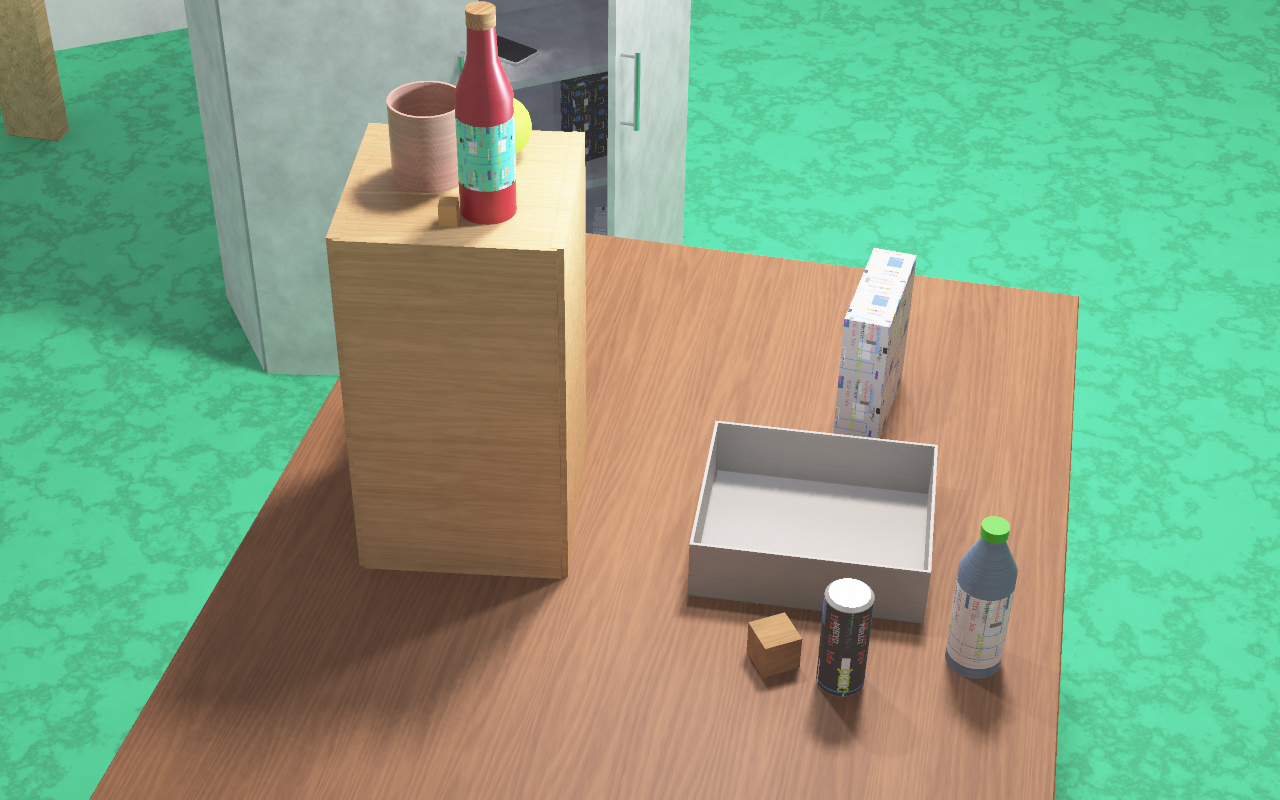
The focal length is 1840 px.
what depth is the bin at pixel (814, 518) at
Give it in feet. 7.4 feet
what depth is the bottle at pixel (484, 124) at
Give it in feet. 6.1 feet
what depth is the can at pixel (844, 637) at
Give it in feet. 6.4 feet
